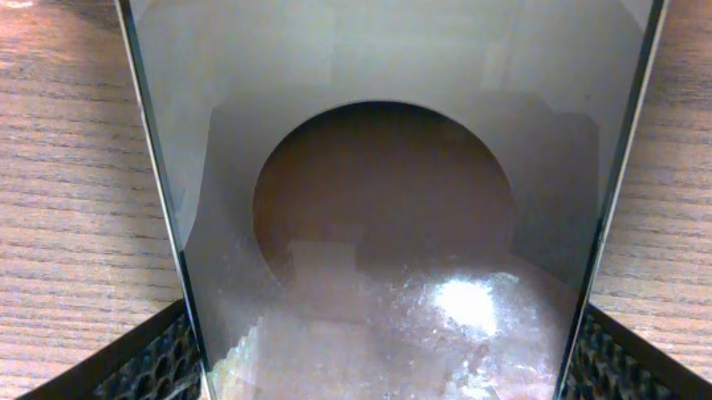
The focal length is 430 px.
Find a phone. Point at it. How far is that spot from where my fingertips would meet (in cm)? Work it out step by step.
Where the fingertips would meet: pixel (377, 326), depth: about 9.5 cm
Phone: pixel (393, 80), depth: about 6.7 cm
Ahead = object depth - fingertip depth = 6.7 - 9.5 = -2.8 cm
Right of the fingertips: about 0.3 cm
Down from the fingertips: about -4.8 cm
Straight-line distance = sqrt(ahead^2 + right^2 + down^2) = sqrt((-2.8)^2 + 0.3^2 + (-4.8)^2) = 5.6 cm
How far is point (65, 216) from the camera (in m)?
0.086
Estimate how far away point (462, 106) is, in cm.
6.9
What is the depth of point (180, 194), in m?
0.076
